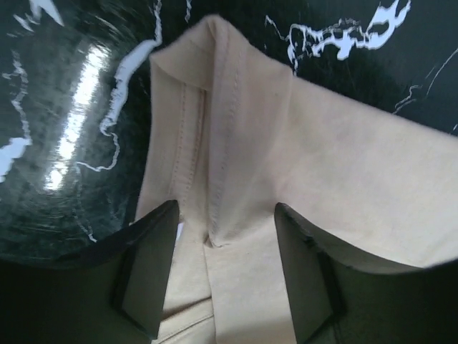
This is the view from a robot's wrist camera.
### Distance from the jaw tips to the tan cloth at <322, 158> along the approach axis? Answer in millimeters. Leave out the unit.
26

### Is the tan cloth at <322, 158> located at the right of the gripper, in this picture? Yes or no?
Yes

